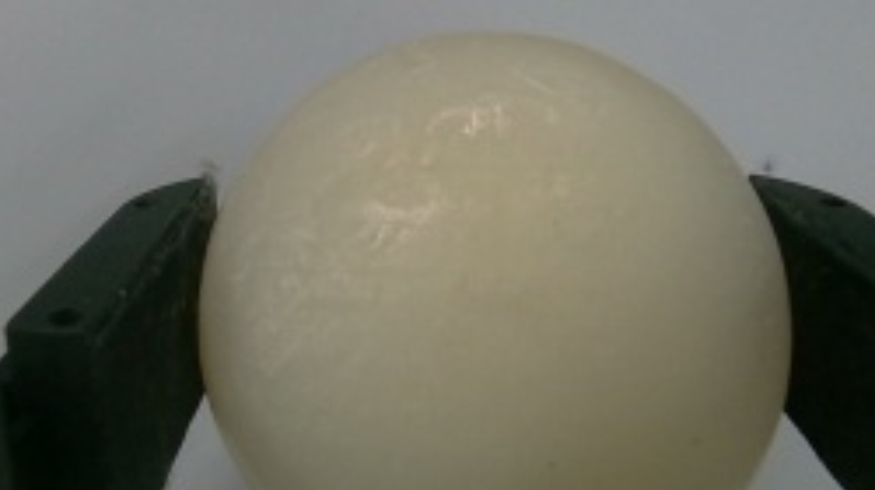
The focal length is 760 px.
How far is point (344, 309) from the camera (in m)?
0.073
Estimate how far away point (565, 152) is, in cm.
7.5
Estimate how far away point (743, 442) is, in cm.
7.6
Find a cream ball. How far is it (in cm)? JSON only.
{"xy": [495, 323], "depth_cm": 7.1}
